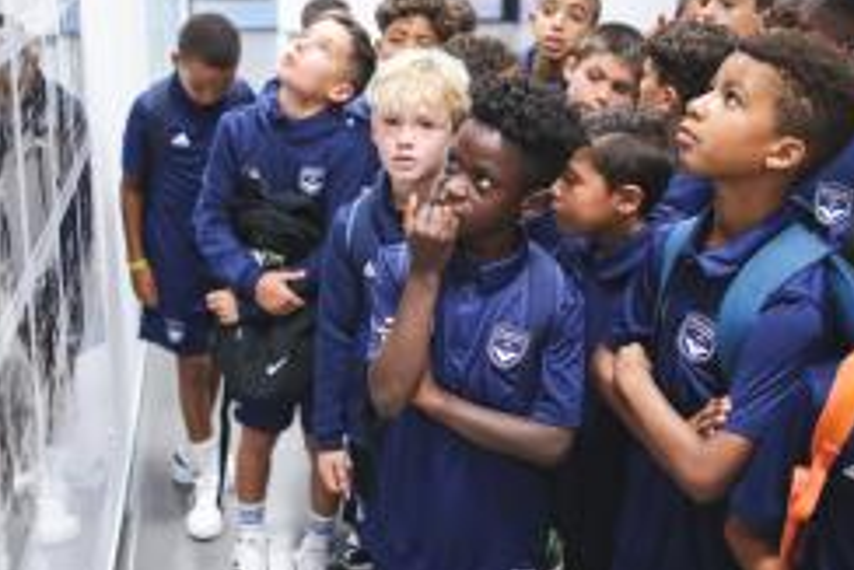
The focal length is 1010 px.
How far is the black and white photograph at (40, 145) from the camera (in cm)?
185.2
